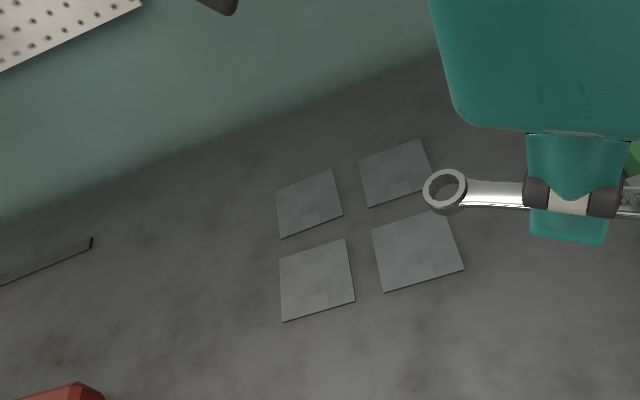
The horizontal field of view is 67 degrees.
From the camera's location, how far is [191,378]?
1.639ft

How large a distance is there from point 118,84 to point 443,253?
51.8 centimetres

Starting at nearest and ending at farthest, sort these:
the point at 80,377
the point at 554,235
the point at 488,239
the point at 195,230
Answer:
the point at 554,235 → the point at 488,239 → the point at 80,377 → the point at 195,230

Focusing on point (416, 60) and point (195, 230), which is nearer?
point (195, 230)

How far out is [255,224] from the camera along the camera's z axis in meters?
0.61

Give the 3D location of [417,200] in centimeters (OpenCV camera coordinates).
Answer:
(10.7, 0.1, 53.4)

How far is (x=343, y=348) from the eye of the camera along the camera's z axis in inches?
17.99

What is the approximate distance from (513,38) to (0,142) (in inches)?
33.87

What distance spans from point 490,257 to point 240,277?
27.4cm

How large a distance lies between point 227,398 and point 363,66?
48.6 centimetres

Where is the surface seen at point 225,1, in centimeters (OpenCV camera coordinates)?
(-2.5, -5.3, 13.0)

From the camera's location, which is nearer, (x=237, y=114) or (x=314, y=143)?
(x=314, y=143)

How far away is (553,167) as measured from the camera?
0.13 metres

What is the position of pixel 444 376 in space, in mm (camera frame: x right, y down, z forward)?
(104, 147, 407)

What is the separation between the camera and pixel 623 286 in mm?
398

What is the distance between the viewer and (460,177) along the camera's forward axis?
224 mm

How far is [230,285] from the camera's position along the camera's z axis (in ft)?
1.83

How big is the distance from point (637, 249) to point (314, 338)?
0.972ft

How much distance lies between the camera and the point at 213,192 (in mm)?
678

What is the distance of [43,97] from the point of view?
70.7 cm

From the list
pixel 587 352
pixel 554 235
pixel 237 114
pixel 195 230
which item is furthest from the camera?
pixel 237 114

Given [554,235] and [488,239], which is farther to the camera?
[488,239]

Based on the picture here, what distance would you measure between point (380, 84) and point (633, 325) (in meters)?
0.44
